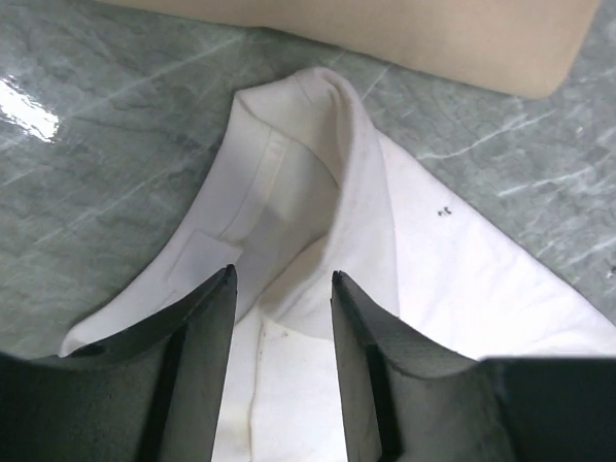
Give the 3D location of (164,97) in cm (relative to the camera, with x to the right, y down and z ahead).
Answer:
(-5.6, -5.2, 15.5)

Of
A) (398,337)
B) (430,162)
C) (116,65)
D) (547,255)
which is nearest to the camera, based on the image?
(398,337)

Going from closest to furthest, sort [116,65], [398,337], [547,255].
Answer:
1. [398,337]
2. [116,65]
3. [547,255]

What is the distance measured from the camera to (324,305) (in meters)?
0.206

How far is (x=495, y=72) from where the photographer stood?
18.0cm

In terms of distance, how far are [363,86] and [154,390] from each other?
16.0cm

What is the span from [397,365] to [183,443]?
0.161 feet

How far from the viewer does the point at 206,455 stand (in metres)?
0.102

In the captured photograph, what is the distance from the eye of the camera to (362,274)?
207 mm

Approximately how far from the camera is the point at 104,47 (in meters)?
0.140

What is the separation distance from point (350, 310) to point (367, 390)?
0.035m

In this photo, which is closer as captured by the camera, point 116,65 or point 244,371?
point 116,65

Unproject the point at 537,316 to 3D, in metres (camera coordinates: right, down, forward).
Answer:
(0.186, 0.069, 0.328)

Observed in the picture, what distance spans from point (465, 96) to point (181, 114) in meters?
0.143

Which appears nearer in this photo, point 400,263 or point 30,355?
point 30,355

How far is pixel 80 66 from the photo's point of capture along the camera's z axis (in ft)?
0.457

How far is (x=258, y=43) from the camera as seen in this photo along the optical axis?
0.522ft

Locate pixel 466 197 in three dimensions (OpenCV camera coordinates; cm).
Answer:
(9.6, -2.0, 24.7)

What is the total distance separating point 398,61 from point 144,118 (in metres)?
0.104

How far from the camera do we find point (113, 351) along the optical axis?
7.3 cm

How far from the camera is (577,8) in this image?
7.13 inches

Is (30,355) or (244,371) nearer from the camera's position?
(30,355)

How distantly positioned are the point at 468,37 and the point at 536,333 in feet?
0.896
